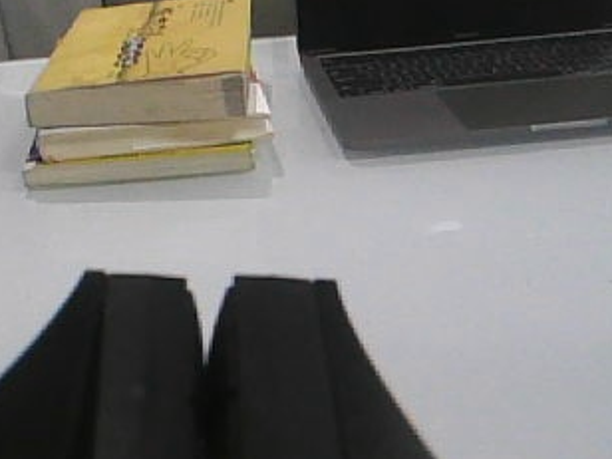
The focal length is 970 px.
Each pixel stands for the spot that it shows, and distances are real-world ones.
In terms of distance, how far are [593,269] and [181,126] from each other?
267mm

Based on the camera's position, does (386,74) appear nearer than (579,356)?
No

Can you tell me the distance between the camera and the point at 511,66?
0.784 m

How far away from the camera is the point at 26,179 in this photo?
0.632m

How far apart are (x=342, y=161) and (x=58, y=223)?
19.3 cm

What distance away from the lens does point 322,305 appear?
11.2 centimetres

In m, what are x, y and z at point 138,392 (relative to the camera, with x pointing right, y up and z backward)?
(-0.016, -0.016, -0.095)

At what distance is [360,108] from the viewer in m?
0.718

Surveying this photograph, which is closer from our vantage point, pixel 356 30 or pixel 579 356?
pixel 579 356

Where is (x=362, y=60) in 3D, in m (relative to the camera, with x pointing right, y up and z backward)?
(0.048, 0.142, -0.816)

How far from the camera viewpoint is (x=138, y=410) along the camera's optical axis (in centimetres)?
9.2

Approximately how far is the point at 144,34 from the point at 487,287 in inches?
13.42

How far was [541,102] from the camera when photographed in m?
0.711

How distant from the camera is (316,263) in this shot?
0.537 meters

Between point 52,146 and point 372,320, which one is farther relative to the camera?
point 52,146

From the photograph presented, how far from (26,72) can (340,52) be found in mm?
285

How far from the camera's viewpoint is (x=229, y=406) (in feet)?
0.300

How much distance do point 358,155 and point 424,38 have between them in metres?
0.228

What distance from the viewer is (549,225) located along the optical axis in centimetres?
56.7

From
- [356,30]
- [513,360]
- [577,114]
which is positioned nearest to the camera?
[513,360]

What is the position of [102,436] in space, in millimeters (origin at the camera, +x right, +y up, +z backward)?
(-18, -18, -88)

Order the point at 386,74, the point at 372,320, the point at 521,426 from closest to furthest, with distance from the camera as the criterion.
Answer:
the point at 521,426
the point at 372,320
the point at 386,74

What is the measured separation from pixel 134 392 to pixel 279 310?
2.1 centimetres
